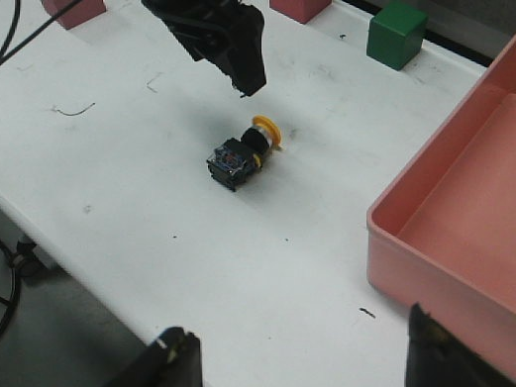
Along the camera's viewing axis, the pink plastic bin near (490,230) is 455 mm out.
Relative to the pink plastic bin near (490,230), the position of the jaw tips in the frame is lower.
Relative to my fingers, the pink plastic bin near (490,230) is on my right.
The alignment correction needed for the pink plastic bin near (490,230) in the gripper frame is 180 mm right and 92 mm down.
